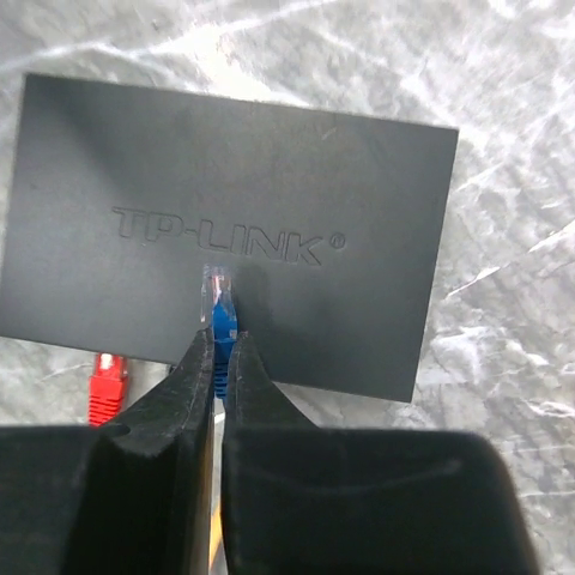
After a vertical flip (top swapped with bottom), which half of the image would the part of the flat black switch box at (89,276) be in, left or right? left
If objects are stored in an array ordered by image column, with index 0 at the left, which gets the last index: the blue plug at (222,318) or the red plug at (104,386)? the blue plug
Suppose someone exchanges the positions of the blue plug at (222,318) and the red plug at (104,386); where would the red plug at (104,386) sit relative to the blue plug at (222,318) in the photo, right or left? right
